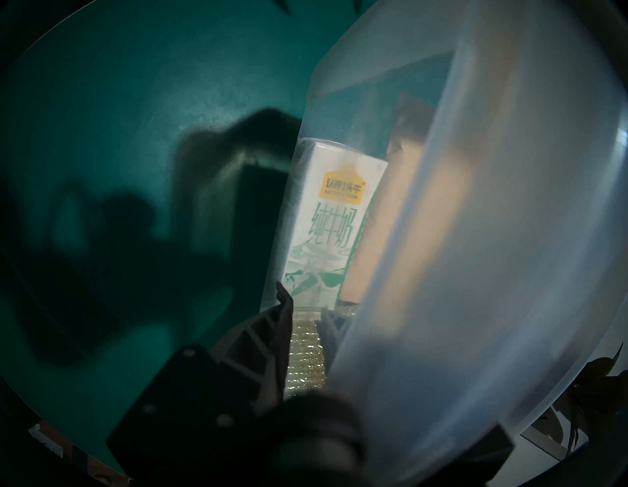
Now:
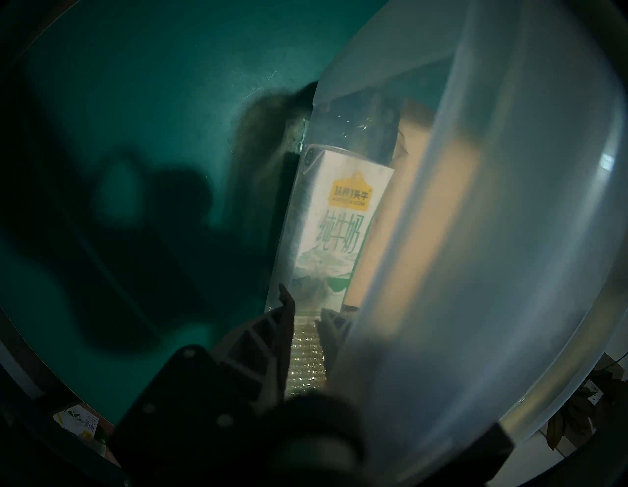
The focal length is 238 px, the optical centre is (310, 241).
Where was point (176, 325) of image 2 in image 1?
[92, 340]
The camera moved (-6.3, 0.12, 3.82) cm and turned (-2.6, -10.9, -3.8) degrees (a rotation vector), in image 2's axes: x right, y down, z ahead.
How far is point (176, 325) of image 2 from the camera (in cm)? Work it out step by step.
In image 1: (92, 340)
Lens distortion: too large to triangulate
Depth by eye ≈ 19.9 cm
